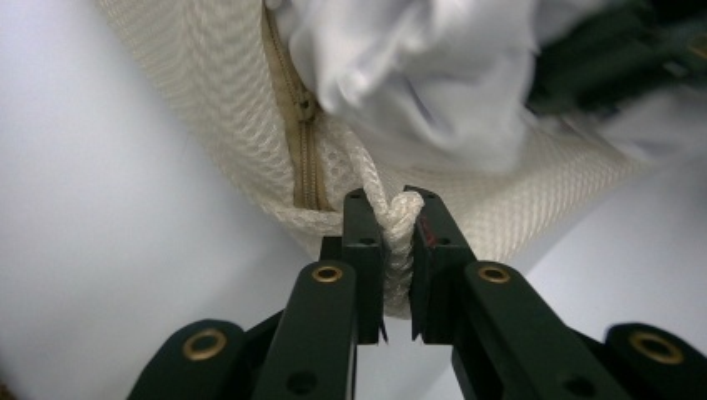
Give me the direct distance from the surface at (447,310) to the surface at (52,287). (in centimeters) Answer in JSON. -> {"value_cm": 15.0}
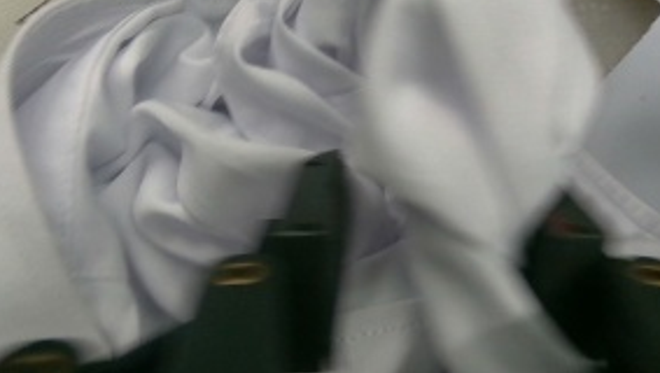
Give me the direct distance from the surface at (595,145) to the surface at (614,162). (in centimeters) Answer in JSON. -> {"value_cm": 1.2}
